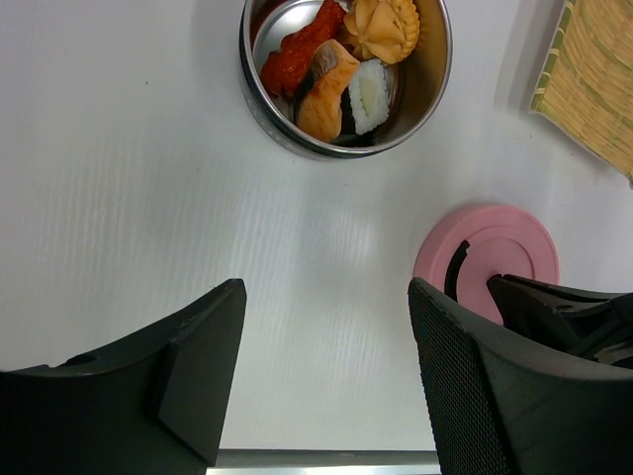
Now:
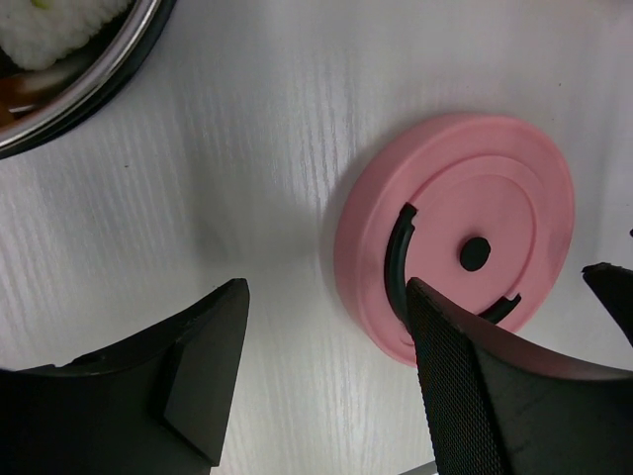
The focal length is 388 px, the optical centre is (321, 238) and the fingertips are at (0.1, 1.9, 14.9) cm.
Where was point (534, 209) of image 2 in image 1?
[537, 262]
